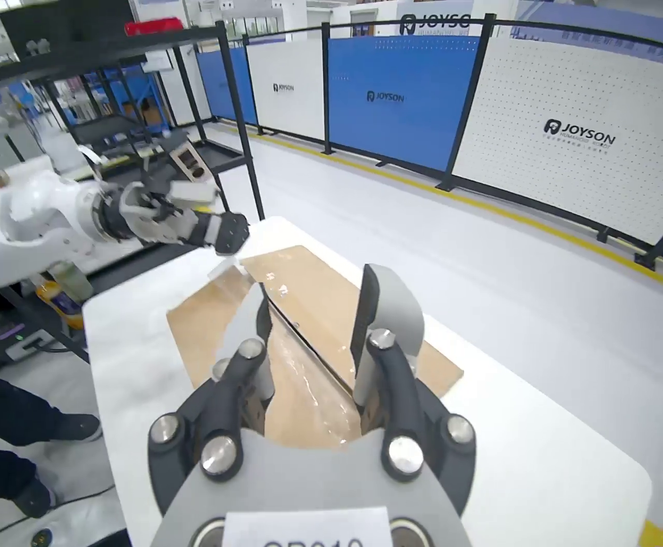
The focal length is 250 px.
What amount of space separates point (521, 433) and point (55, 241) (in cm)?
67.4

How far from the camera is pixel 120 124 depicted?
1222 mm

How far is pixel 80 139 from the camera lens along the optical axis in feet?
3.520

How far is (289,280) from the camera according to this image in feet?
1.189

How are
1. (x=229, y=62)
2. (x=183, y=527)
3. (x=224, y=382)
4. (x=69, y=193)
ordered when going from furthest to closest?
(x=229, y=62)
(x=69, y=193)
(x=224, y=382)
(x=183, y=527)

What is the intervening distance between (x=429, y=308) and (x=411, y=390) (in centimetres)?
132.6

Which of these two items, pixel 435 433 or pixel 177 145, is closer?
pixel 435 433

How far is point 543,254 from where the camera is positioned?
151.9 centimetres

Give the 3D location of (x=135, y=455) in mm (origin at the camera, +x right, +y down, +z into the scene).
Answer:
(-273, 269, 348)

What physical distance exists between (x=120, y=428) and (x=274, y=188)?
218.1 centimetres

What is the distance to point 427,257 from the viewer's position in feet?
5.093

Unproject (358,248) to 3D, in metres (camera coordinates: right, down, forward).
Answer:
(0.223, -0.137, 1.632)

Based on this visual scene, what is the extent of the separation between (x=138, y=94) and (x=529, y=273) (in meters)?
3.568

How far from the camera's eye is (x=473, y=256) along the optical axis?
154.4cm

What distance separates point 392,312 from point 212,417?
6.6 cm

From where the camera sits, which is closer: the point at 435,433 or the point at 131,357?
the point at 435,433

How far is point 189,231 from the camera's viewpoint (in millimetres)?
311

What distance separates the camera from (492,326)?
3.894 ft

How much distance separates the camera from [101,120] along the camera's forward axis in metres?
1.277

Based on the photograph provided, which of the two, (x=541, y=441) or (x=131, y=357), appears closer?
(x=541, y=441)

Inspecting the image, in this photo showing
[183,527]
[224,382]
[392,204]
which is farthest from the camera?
[392,204]

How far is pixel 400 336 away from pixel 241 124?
2.874ft

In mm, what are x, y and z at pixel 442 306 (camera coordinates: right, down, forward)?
(614, 192, 1284)
